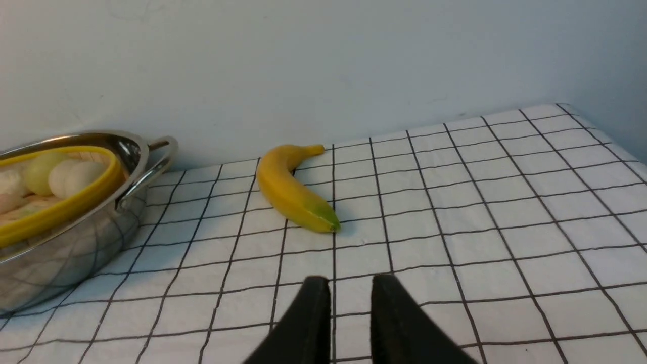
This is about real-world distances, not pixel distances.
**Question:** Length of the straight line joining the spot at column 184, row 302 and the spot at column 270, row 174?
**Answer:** 15.5 centimetres

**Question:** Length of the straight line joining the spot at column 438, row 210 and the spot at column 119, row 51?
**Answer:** 38.4 centimetres

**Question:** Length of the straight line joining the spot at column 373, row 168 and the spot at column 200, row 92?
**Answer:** 22.2 centimetres

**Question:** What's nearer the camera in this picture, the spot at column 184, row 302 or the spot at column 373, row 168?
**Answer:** The spot at column 184, row 302

